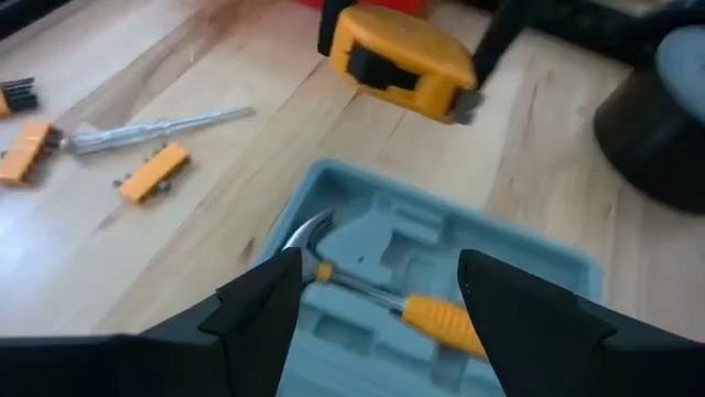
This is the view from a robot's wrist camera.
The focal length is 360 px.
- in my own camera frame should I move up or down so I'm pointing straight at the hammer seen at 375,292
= down
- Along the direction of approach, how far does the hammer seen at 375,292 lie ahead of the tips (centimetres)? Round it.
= 8
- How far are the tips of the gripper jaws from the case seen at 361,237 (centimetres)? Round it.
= 12
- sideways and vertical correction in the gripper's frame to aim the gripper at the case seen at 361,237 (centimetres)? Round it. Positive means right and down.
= (-1, 4)
